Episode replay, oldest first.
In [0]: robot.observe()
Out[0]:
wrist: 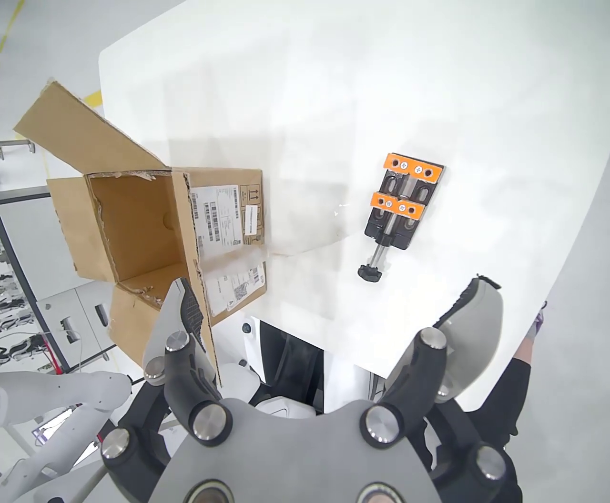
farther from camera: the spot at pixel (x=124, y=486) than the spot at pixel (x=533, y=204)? No.
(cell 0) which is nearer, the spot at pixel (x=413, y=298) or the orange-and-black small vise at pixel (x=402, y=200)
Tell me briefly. It's the orange-and-black small vise at pixel (x=402, y=200).
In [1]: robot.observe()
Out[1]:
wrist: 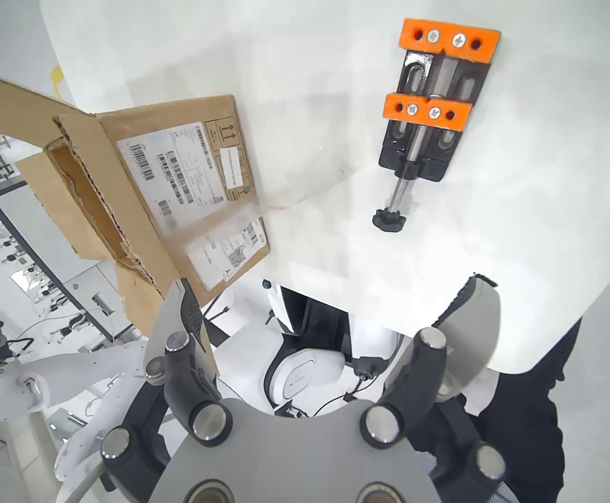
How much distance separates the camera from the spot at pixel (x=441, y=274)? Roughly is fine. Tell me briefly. Close to 272 millimetres.
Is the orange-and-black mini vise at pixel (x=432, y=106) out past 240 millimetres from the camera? No.
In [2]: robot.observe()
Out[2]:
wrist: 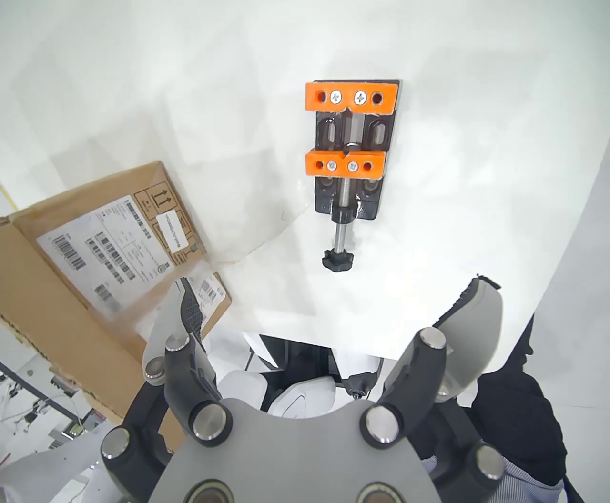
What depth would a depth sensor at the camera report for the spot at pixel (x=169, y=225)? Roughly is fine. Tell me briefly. That's 297 millimetres.
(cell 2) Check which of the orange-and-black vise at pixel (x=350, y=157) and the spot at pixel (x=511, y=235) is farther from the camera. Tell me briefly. The spot at pixel (x=511, y=235) is further away.
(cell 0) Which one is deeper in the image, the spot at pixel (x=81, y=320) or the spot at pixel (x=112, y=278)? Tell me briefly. The spot at pixel (x=81, y=320) is more distant.
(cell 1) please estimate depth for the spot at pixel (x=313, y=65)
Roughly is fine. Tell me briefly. 216 millimetres.
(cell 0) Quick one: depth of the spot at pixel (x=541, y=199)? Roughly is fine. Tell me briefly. The spot at pixel (x=541, y=199) sits about 226 millimetres away.
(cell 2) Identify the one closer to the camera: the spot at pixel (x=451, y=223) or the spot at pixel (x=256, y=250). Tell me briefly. The spot at pixel (x=451, y=223), I think.
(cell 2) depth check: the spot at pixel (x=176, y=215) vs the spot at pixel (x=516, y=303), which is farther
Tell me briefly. I'd go with the spot at pixel (x=176, y=215).
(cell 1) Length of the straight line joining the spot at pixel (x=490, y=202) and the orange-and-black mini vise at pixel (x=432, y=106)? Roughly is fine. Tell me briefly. About 112 millimetres apart.
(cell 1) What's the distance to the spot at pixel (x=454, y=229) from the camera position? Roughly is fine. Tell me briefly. Around 234 millimetres.
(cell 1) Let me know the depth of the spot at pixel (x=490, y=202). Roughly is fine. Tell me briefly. I'd estimate 203 millimetres.
